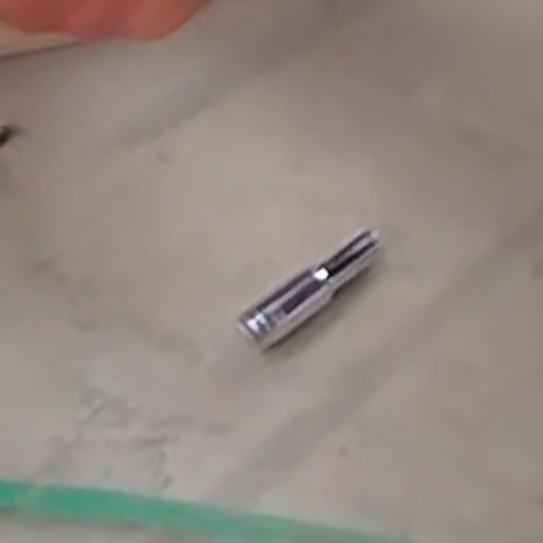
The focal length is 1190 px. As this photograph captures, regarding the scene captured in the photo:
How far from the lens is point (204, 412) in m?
0.574

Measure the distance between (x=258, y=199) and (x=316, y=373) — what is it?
0.322 feet

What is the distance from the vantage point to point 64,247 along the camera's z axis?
58.8 cm

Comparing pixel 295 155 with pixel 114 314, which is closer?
pixel 114 314

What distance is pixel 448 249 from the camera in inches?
23.78

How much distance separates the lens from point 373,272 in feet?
1.968

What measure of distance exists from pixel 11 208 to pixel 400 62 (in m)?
0.224

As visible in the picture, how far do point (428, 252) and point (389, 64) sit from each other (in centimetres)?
11.6

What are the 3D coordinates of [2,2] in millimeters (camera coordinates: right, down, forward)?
(-72, -72, 316)

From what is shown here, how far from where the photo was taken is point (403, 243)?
60.7cm

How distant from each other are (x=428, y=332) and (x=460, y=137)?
11.5 centimetres

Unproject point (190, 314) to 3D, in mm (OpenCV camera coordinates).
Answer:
(-39, 21, 580)

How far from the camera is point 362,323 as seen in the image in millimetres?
590

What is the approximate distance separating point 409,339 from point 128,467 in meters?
0.148

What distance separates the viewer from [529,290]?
59.3cm

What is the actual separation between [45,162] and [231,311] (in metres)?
0.126

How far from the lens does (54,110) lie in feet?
2.036

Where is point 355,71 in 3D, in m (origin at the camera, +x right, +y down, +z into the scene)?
(0.047, -0.110, 0.651)

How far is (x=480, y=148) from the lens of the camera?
630 mm

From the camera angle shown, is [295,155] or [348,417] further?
[295,155]

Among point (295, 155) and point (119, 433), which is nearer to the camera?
point (119, 433)
